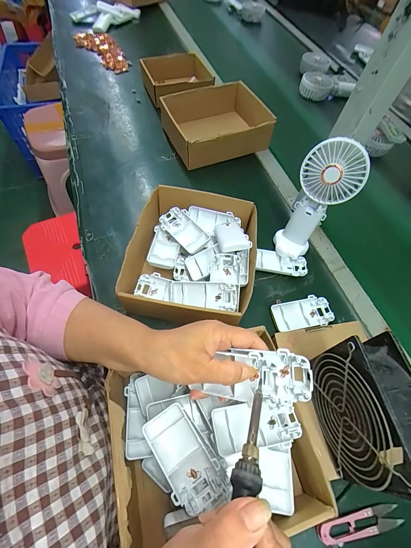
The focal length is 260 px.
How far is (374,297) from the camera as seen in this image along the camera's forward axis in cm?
75.3

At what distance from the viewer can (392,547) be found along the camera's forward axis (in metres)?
0.292

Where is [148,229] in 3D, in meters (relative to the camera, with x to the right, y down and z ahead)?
(-0.097, -0.075, 0.439)

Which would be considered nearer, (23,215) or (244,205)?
(244,205)

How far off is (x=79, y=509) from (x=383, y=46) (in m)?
0.546

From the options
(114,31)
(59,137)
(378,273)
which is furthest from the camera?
(59,137)

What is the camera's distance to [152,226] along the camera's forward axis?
44.9 cm

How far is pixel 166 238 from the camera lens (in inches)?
17.85

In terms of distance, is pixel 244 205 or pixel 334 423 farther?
pixel 244 205

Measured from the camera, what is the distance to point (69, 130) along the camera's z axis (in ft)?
2.034

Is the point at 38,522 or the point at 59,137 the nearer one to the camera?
the point at 38,522

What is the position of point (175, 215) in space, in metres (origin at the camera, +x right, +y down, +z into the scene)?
(-0.053, -0.103, 0.457)

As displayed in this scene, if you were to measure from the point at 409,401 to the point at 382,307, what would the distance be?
640mm

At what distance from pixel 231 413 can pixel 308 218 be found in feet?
1.029

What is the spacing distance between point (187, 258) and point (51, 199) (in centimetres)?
104.7

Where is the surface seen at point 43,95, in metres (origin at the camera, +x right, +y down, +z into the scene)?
(-0.882, -0.972, 1.408)

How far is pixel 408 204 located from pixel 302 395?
0.680 m

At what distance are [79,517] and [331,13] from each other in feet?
5.595

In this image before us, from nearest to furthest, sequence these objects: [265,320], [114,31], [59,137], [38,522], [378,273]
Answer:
[38,522], [265,320], [378,273], [114,31], [59,137]

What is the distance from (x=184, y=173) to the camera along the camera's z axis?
56.6 centimetres

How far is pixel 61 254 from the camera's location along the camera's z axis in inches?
31.41

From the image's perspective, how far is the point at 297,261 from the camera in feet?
1.503

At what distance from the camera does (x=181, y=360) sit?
0.794ft
